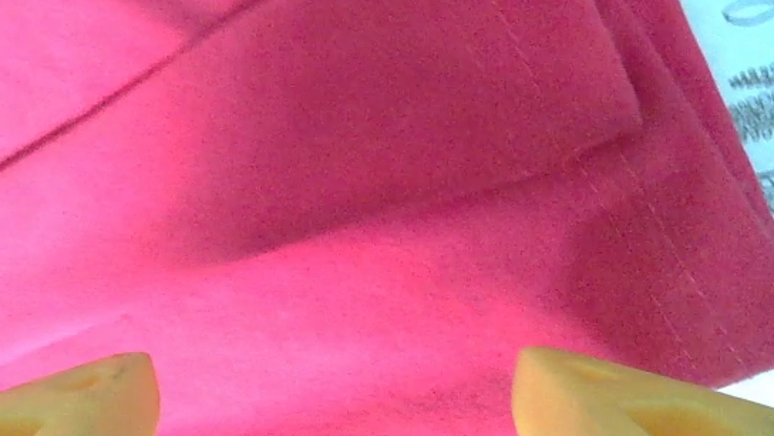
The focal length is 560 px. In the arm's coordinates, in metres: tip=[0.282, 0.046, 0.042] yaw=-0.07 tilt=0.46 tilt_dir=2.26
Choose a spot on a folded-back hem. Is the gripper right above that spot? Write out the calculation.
Folded-back hem: pixel (438, 94)
Going straight down, the gripper lands at: (377, 311)
Gap right in the picture ≈ 0.014 m
Gap up in the picture ≈ 0.047 m
Picture right, in the arm's axes = (cos(yaw), sin(yaw)) = (cos(-0.07), sin(-0.07)) = (0.998, -0.070)
Picture up, in the arm's axes = (-sin(yaw), cos(yaw)) = (0.070, 0.998)
Move = gap right × picture right + gap up × picture up = 0.014 × (0.998, -0.070) + 0.047 × (0.070, 0.998) = (0.017, 0.046) m
New position = tip + move = (0.282, 0.046) + (0.017, 0.046) = (0.299, 0.092) m
Length of the move = √(0.017² + 0.046²) = 0.049 m
Lined up (within 0.02 m)? 0.049 ≥ 0.02, so no
